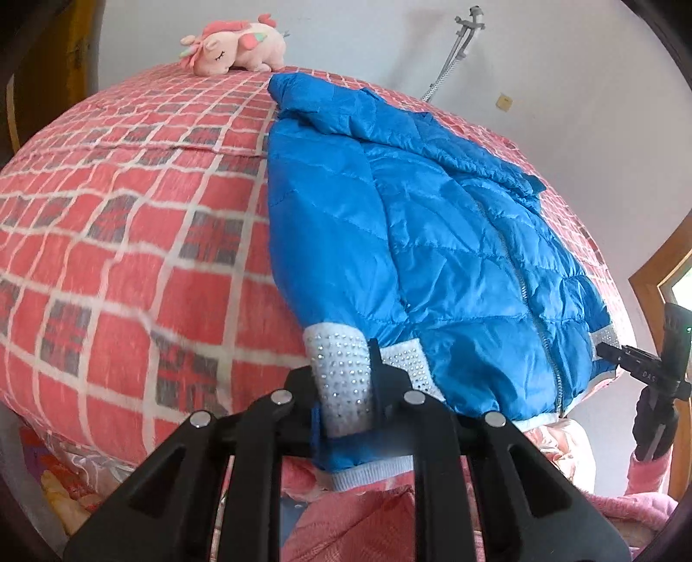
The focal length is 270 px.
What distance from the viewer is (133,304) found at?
0.368 ft

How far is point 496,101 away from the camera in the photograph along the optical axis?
103.8cm

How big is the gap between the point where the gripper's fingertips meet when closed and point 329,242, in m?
0.061

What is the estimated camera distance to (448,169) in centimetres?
29.8

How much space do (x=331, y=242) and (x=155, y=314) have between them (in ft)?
0.355

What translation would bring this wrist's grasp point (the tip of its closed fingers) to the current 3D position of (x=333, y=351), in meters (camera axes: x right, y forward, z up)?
(-0.005, -0.035, 0.010)

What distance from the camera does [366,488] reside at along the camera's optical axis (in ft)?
0.333

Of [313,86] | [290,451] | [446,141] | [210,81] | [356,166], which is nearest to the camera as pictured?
[290,451]

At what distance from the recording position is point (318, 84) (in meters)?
0.276

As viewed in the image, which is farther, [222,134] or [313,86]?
[313,86]

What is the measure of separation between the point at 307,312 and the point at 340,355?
0.025 meters

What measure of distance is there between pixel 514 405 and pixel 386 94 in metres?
0.815

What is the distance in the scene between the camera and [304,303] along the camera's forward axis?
0.372 feet

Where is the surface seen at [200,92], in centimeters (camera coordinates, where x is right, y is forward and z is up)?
(-25.8, 32.3, 33.6)

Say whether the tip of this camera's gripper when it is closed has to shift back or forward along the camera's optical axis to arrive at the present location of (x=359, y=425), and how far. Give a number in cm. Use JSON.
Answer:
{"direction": "back", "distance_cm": 4.7}

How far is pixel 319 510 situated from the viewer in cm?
9.4

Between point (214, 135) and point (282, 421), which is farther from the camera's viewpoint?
point (214, 135)

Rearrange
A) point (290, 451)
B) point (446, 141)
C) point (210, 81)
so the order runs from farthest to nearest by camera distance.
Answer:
point (210, 81) → point (446, 141) → point (290, 451)

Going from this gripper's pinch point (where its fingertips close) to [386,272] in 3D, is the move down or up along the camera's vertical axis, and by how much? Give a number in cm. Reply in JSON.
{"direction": "up", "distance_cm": 4.2}

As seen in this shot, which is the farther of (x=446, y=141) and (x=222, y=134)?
(x=446, y=141)

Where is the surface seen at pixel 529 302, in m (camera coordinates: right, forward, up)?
(0.160, 0.195, -0.017)

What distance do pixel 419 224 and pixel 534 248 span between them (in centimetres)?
16.1

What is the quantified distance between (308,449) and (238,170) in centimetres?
22.2

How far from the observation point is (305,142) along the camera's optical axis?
0.229m

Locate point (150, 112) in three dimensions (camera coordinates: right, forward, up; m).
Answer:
(-0.289, 0.245, 0.250)

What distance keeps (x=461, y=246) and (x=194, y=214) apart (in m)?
0.210

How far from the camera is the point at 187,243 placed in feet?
0.486
